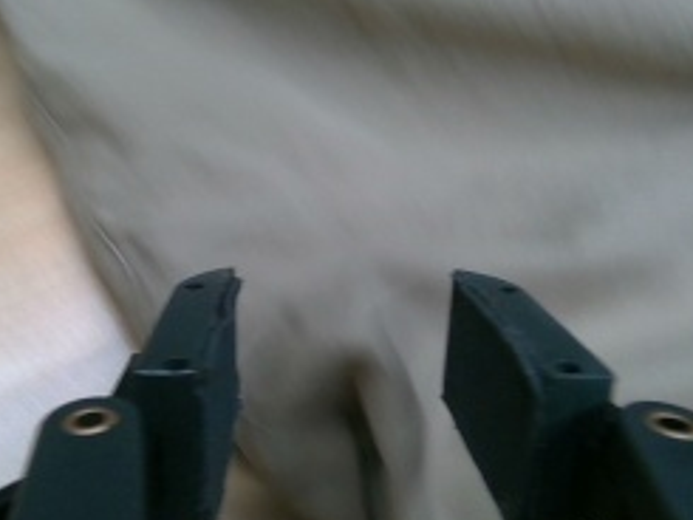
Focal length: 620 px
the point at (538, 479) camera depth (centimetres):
7.7
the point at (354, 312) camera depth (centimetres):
15.5
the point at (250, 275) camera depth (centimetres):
15.5
